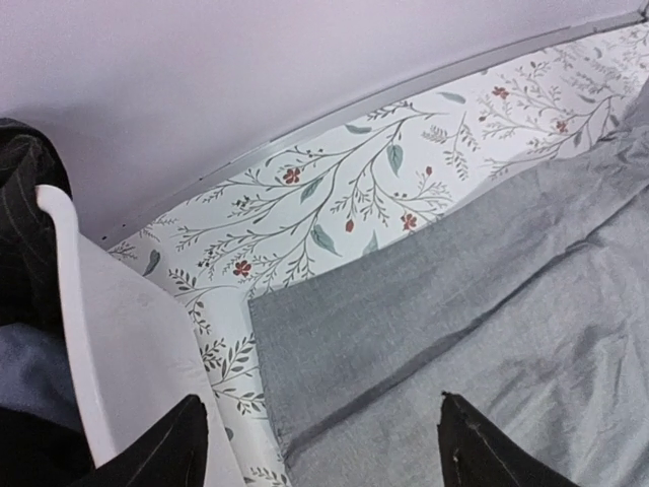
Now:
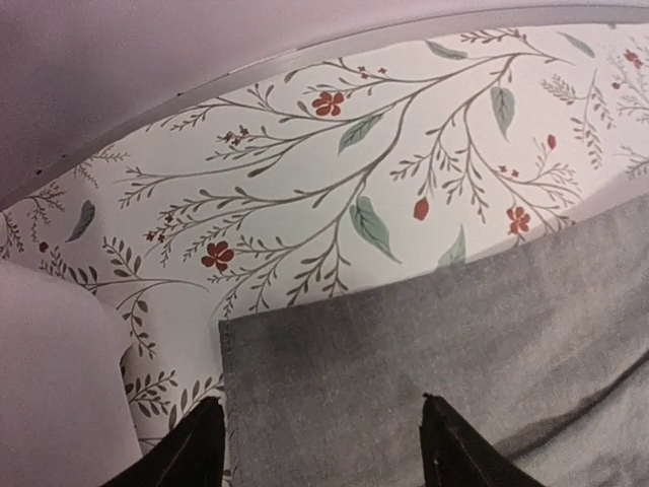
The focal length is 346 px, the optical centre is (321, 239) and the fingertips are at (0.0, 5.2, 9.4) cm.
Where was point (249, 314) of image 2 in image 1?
[264, 294]
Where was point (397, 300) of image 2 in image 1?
[341, 275]
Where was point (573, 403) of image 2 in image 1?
[467, 322]
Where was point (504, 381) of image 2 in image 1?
[412, 312]
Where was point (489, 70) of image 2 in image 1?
[385, 135]
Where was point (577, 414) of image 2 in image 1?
[471, 329]
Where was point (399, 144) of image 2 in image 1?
[333, 192]
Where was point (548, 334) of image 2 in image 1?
[436, 281]
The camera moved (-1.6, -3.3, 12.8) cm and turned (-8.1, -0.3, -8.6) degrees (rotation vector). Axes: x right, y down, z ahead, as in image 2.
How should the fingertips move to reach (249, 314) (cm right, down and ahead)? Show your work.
In image 1: (264, 294)
Lens distortion: small
Without the rotation = (264, 294) rotated by (8.1, 0.3, 8.6) degrees = (263, 236)
Shift in y = 236 - 314 = -78 px
Pixels from centre = 236 - 239 = -3 px
Depth = (focal length · move down - pixels from centre · move ahead) / shift = (346 · (-3.3) - (-3) · 12.8) / (-78) = (-1141.8 - (-38.4)) / (-78) = -1103.4 / (-78) = 14.1 cm
Right of the camera ≈ -3.0 cm
Down from the camera ≈ 3.2 cm
Offset = (right, down, depth) - fingertips = (-3.0, 3.2, 14.1) - (0.0, 5.2, 9.4) = (-3.0, -2.0, 4.7) cm
If I closed now, would that point be between the fingertips? no
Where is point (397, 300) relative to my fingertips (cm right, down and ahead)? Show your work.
In image 1: (341, 275)
Lens distortion: small
Without the rotation = (341, 275) rotated by (8.1, 0.3, 8.6) degrees = (341, 229)
Shift in y = 229 - 300 = -71 px
Pixels from centre = 229 - 239 = -10 px
Depth = (focal length · move down - pixels from centre · move ahead) / shift = (346 · (-3.3) - (-10) · 12.8) / (-71) = (-1141.8 - (-128)) / (-71) = -1013.8 / (-71) = 14.3 cm
Right of the camera = (x - centre x) · depth / focal length = (397 - 321) · 14.3 / 346 = 3.1 cm
Down from the camera = (y - centre y) · depth / focal length = (300 - 239) · 14.3 / 346 = 2.5 cm
Offset = (right, down, depth) - fingertips = (3.1, 2.5, 14.3) - (0.0, 5.2, 9.4) = (3.1, -2.7, 4.9) cm
If I closed now, would that point be between the fingertips? no
